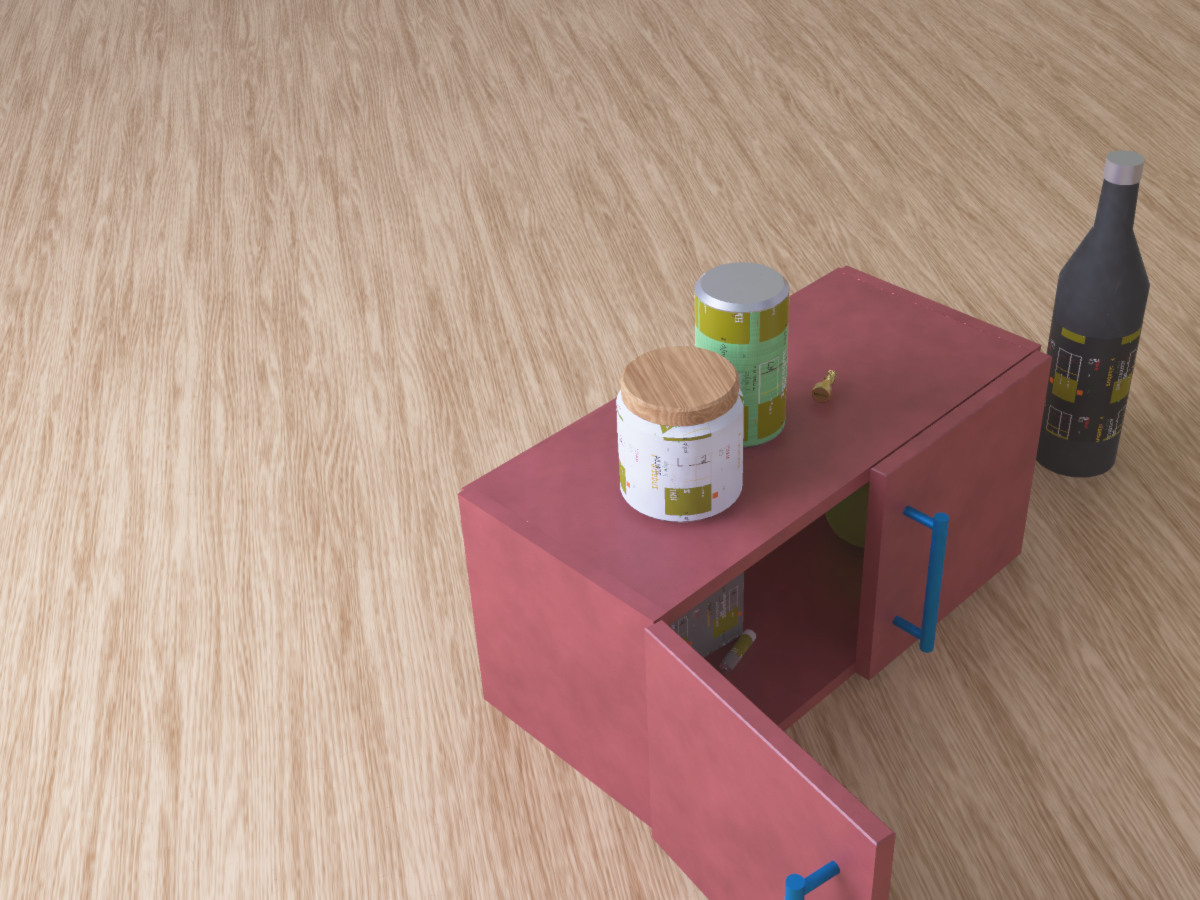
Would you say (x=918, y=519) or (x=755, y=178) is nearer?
(x=918, y=519)

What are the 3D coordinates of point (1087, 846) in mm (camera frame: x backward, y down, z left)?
(-1036, 276, -339)

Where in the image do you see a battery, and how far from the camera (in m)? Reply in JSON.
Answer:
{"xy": [737, 651], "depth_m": 1.175}

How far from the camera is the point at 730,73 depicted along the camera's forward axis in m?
2.179

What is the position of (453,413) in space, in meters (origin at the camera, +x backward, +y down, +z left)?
(-1.501, -0.037, 0.148)

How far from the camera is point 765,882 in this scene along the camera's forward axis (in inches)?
36.43

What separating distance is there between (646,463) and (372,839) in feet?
1.122

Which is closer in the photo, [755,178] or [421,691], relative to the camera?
[421,691]

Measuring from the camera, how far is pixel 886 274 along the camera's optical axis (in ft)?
5.534

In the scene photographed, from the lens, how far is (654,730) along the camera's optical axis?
98.2 centimetres

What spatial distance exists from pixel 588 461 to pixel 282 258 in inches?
32.62

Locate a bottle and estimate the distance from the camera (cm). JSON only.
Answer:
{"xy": [1096, 332], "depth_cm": 128.0}

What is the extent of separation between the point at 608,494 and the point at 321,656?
32.5 cm

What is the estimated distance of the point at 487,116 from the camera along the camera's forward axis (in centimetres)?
209.3

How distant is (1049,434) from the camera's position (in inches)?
53.69

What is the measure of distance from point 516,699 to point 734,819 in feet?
0.839

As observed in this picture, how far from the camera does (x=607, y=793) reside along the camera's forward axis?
3.584 ft

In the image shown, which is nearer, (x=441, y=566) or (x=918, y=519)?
(x=918, y=519)

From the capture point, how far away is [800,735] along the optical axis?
113.1cm
